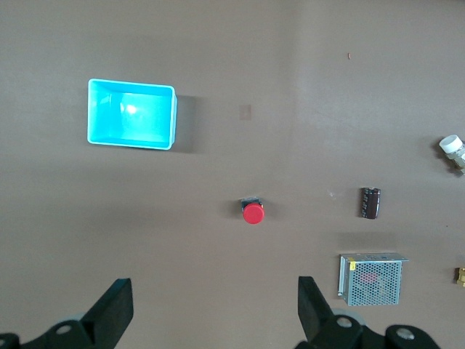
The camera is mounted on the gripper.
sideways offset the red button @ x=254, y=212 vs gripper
right: 1.8 in
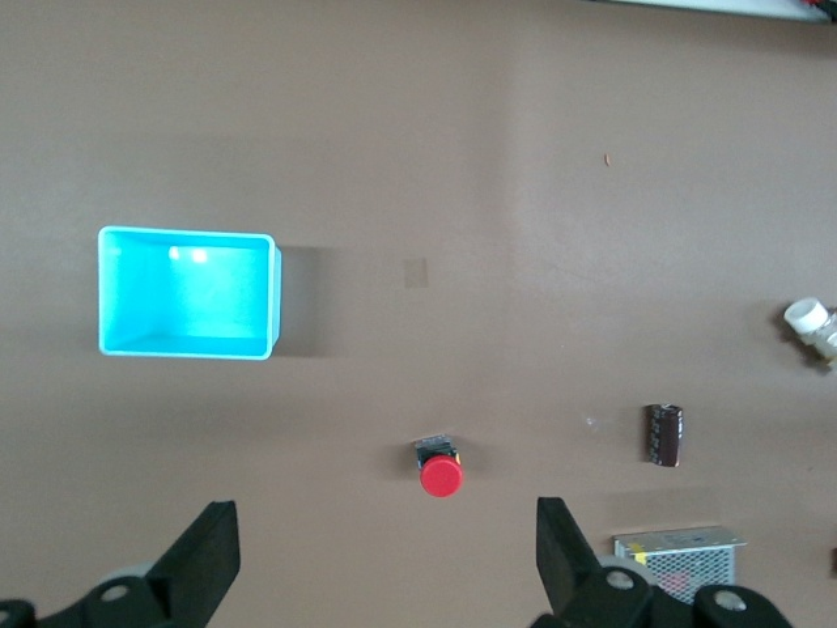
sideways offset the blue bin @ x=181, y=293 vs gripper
left: 9.0 in
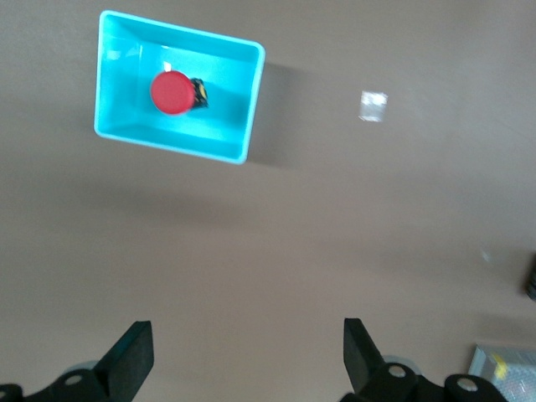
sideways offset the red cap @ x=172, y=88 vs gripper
left: 3.0 in
